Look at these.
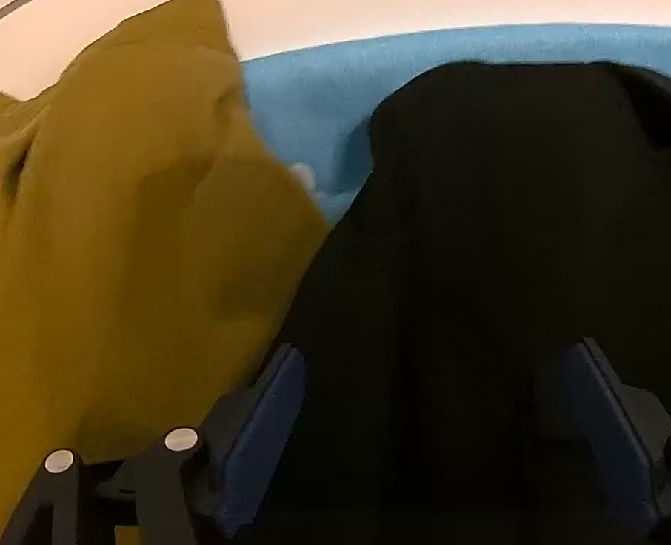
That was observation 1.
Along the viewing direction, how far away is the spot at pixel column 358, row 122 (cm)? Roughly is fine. 23cm.
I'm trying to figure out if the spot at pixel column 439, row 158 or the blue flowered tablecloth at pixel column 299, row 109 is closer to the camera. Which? The spot at pixel column 439, row 158.
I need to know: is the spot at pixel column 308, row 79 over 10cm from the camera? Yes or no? Yes.
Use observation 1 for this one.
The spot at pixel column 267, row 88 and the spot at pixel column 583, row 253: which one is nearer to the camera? The spot at pixel column 583, row 253.
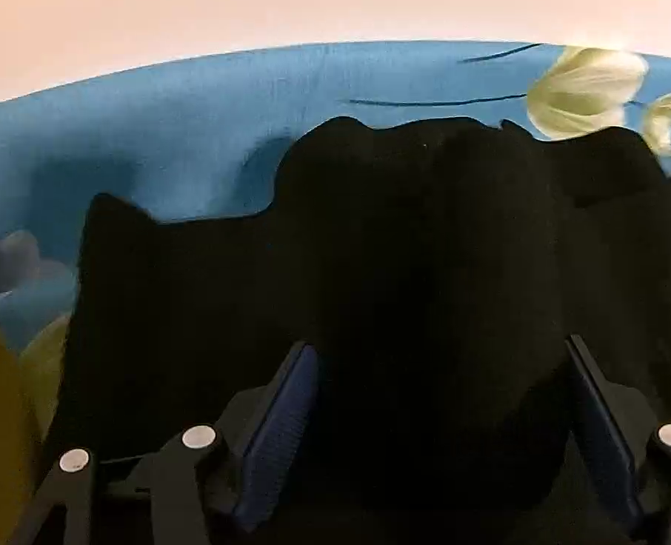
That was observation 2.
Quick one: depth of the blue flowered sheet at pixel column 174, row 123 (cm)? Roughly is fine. 21cm.
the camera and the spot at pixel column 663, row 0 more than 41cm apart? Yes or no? No.
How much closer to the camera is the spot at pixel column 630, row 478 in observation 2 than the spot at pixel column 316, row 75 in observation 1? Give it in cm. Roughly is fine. 16cm.
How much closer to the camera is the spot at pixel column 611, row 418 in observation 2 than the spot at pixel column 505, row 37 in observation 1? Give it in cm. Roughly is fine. 14cm.
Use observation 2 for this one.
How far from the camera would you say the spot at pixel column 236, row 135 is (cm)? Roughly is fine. 22cm.
